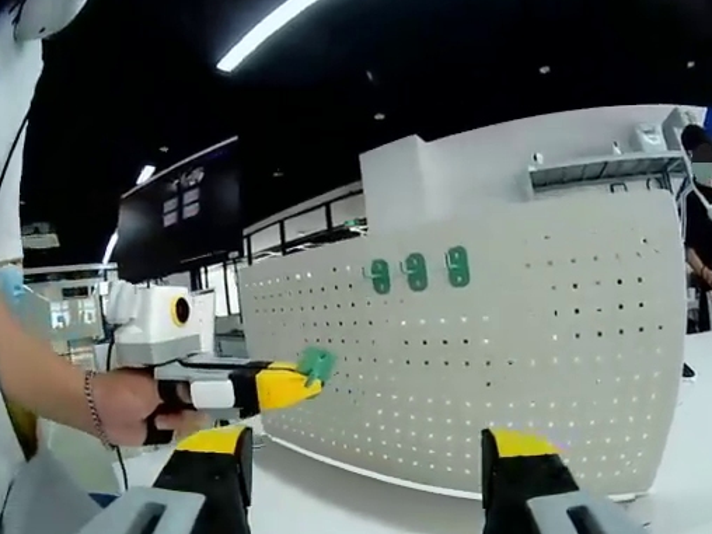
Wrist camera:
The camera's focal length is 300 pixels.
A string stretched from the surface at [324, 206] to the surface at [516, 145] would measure 276 centimeters.
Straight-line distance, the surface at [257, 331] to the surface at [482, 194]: 262 centimeters.
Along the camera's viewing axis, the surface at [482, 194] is 260 centimeters out.
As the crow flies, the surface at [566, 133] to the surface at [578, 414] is 286 centimeters.
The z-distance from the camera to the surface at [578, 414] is 23 centimeters.
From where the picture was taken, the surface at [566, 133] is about 203 centimeters away.
